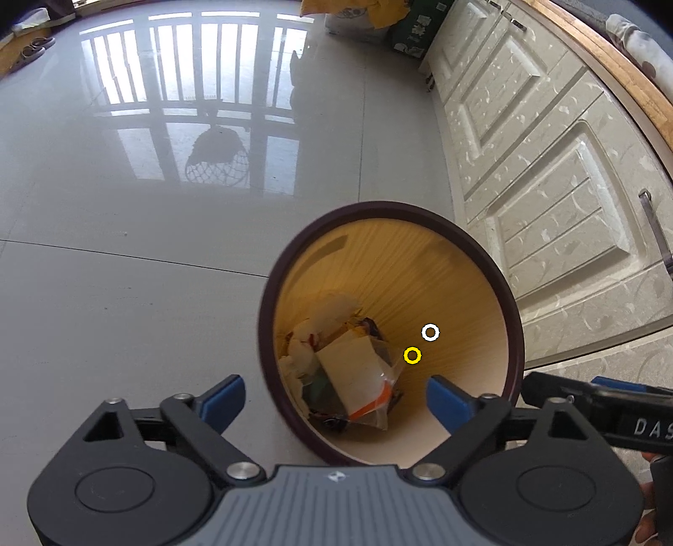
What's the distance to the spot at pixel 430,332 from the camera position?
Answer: 410 millimeters.
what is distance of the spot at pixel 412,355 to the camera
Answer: 457 millimeters.
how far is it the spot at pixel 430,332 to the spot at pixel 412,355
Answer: 62 millimeters.
